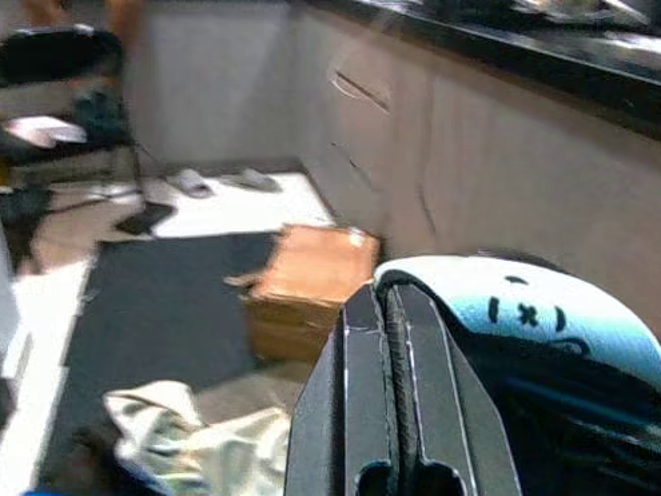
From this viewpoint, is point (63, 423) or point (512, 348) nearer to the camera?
point (512, 348)

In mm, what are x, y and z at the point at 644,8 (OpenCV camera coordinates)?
(646, -493, 1127)

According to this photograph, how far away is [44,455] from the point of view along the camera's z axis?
40.30 inches

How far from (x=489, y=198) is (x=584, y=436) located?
3.055 ft

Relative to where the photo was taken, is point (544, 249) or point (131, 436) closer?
point (131, 436)

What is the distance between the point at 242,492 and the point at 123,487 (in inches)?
3.89

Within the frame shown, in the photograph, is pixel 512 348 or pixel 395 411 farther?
pixel 512 348

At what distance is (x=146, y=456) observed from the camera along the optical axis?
1.457ft

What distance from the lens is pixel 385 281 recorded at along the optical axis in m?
0.094

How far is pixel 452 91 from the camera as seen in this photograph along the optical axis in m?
1.106

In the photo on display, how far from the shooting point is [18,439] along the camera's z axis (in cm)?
104.7

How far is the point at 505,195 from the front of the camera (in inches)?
37.89

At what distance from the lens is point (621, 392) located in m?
0.113

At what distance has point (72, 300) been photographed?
141.4cm

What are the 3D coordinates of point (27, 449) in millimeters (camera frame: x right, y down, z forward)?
(-579, 385, 1028)

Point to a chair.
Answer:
(52, 70)

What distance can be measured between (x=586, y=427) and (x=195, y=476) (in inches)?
16.41
